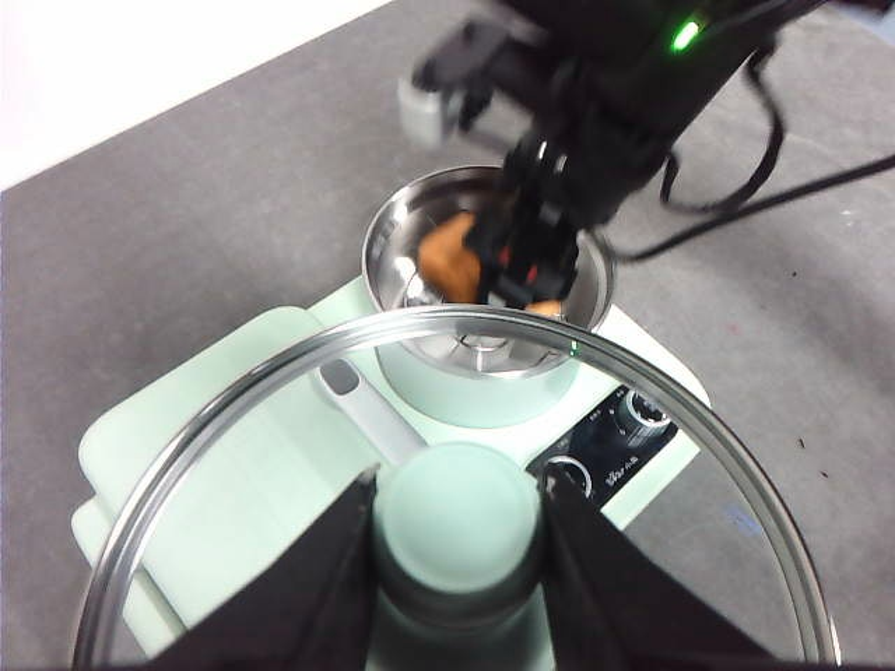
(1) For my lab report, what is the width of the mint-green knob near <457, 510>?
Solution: Approximately 2.7 cm.
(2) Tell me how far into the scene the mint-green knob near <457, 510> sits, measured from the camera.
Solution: Approximately 10.6 cm.
